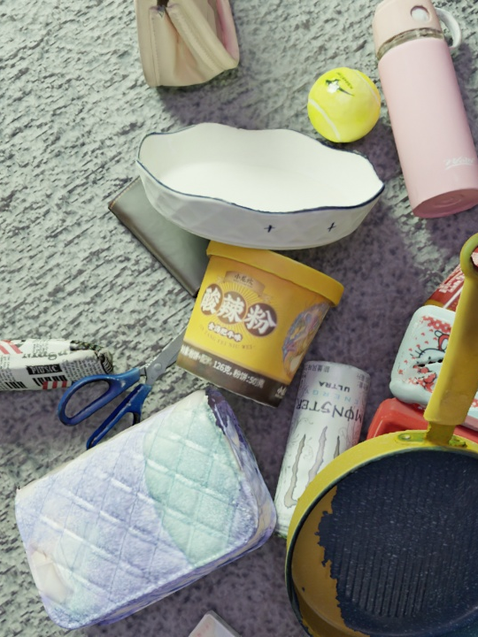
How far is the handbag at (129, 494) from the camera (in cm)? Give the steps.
Edge pixels: (31, 574), (252, 454)
Actual span ≈ 20.2 cm
Span in pixels = sqrt((252 - 31)^2 + (574 - 454)^2) = 251 px
Focal length ≈ 810 px
Depth = focal length * actual span / span in pixels = 810 * 20.2 / 251 = 65.2 cm
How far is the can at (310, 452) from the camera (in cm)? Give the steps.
Edge pixels: (326, 362), (285, 537)
Actual span ≈ 14.8 cm
Span in pixels = sqrt((326 - 285)^2 + (537 - 362)^2) = 180 px
Depth = focal length * actual span / span in pixels = 810 * 14.8 / 180 = 66.6 cm
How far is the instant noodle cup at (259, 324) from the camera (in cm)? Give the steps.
Edge pixels: (282, 255), (227, 390)
Actual span ≈ 12.1 cm
Span in pixels = sqrt((282 - 227)^2 + (390 - 255)^2) = 146 px
Depth = focal length * actual span / span in pixels = 810 * 12.1 / 146 = 67.1 cm
